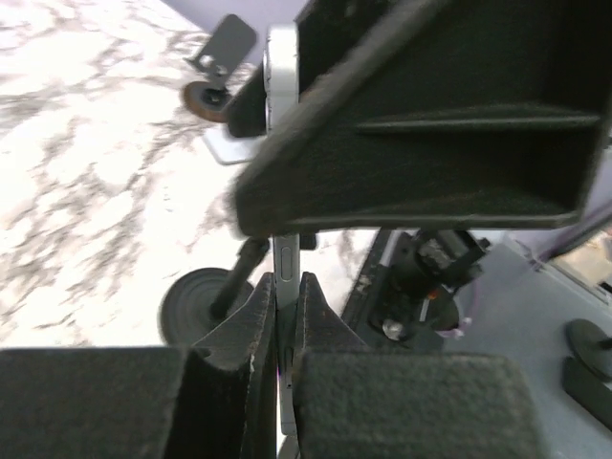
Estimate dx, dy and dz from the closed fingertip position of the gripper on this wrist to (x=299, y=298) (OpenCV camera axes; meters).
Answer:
(0.004, 0.001, -0.036)

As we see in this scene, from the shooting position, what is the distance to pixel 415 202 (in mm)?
92

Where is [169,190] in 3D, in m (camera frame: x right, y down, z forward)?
(-0.177, -0.055, 0.474)

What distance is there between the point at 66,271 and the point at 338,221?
0.370m

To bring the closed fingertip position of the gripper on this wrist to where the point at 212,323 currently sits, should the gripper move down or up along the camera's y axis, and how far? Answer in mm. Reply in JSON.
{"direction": "down", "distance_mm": 73}

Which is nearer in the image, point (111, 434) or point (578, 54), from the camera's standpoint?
point (111, 434)

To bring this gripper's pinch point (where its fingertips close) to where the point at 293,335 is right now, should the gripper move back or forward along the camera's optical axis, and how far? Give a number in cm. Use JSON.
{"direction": "back", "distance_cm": 3.7}

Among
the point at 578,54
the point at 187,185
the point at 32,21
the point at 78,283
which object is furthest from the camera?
the point at 32,21

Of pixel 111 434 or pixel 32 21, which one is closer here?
pixel 111 434

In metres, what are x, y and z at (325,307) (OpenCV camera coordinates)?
(0.005, 0.020, 0.105)

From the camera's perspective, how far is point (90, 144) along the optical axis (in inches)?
18.16

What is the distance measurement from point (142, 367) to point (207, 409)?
0.050ft

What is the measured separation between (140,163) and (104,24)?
309 mm

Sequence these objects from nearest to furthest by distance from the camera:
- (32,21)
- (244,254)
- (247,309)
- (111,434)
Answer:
1. (111,434)
2. (247,309)
3. (244,254)
4. (32,21)

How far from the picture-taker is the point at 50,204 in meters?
0.396

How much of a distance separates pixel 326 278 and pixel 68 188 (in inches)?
12.77

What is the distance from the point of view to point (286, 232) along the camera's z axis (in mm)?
90

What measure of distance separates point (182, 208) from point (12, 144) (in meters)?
0.194

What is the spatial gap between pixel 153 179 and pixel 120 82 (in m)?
0.187

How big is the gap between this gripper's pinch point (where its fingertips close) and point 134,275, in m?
0.301

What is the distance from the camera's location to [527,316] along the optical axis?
2.099ft

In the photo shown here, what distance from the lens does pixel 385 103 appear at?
80 millimetres

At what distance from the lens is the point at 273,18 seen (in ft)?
2.285

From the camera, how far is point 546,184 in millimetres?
88

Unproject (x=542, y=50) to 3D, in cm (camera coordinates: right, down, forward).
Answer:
(5.0, -4.0, 8.0)

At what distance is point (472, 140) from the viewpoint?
0.087m

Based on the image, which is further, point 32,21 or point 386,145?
point 32,21
